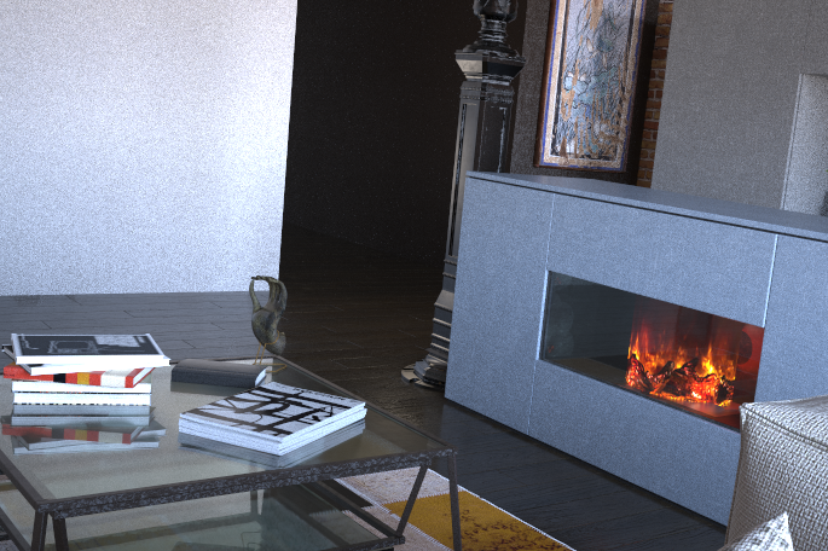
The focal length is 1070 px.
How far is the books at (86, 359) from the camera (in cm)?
214.7
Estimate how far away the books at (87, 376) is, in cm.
213.0
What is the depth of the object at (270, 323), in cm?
246.9
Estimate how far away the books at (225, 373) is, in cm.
235.6
